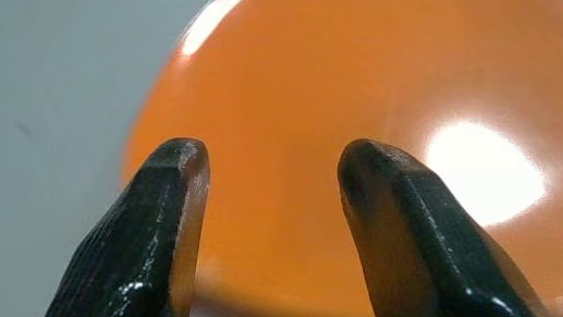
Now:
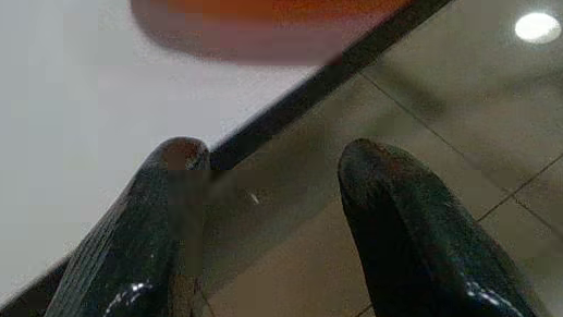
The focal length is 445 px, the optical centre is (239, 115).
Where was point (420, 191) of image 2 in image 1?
on the gripper
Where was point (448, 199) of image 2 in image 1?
on the gripper
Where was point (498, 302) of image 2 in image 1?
on the gripper
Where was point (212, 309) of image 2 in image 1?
out of view
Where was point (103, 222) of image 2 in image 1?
on the gripper
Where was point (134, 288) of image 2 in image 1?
on the gripper
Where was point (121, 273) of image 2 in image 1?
on the gripper
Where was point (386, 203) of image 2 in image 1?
on the gripper
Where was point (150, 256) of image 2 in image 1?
on the gripper
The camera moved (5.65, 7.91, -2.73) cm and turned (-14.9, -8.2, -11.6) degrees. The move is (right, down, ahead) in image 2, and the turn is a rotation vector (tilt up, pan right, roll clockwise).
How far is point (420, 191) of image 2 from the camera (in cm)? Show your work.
In image 1: it moves with the camera, so can't triangulate
Estimated depth: about 7.0 cm
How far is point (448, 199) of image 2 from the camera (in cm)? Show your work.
In image 1: it moves with the camera, so can't triangulate
Estimated depth: about 6.8 cm
